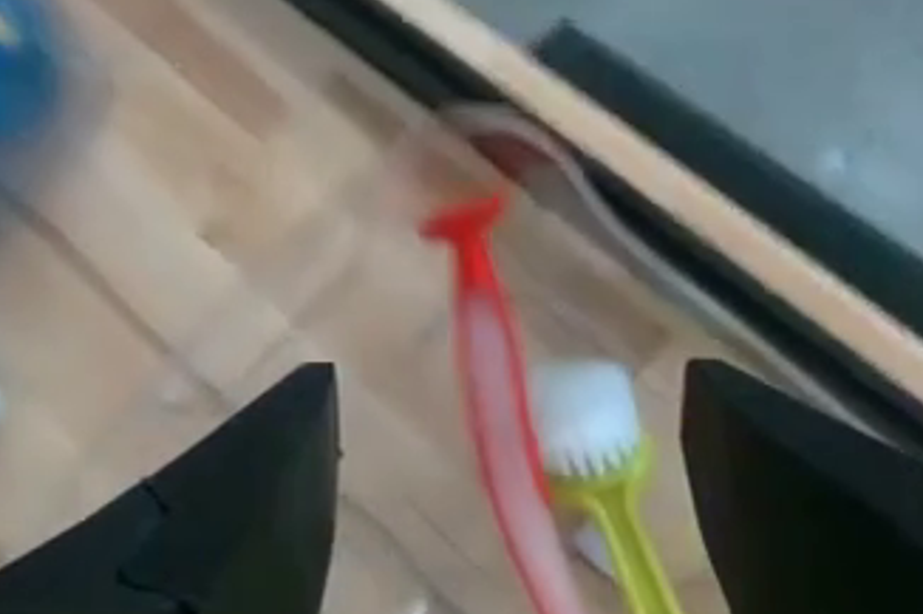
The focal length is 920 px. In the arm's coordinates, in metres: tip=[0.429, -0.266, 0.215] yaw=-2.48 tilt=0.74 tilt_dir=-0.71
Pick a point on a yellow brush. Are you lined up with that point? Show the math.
Yellow brush: pixel (632, 522)
Going straight down, the gripper lands at: (586, 525)
Offset right in the image ≈ 0.013 m
Offset up in the image ≈ 0.001 m
Image right, in the arm's axes = (cos(yaw), sin(yaw)) = (cos(-2.48), sin(-2.48)) = (-0.789, -0.614)
Image up, in the arm's axes = (-sin(yaw), cos(yaw)) = (0.614, -0.789)
Move = offset right × image right + offset up × image up = 0.013 × (-0.789, -0.614) + 0.001 × (0.614, -0.789) = (-0.010, -0.009) m
Target = tip + move = (0.429, -0.266) + (-0.010, -0.009) = (0.419, -0.275) m
Distance to move = √((-0.010)² + (-0.009)²) = 0.013 m
Lined up (within 0.02 m)? 0.013 < 0.02, so yes
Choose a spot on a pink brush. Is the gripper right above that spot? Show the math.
Pink brush: pixel (496, 445)
Going straight down, the gripper lands at: (586, 525)
Offset right in the image ≈ -0.025 m
Offset up in the image ≈ 0.020 m
Image right, in the arm's axes = (cos(yaw), sin(yaw)) = (cos(-2.48), sin(-2.48)) = (-0.789, -0.614)
Image up, in the arm's axes = (-sin(yaw), cos(yaw)) = (0.614, -0.789)
Move = offset right × image right + offset up × image up = -0.025 × (-0.789, -0.614) + 0.020 × (0.614, -0.789) = (0.032, 0.000) m
Target = tip + move = (0.429, -0.266) + (0.032, 0.000) = (0.461, -0.266) m
Distance to move = √(0.032² + 0.000²) = 0.032 m
Lined up (within 0.02 m)? 0.032 ≥ 0.02, so no
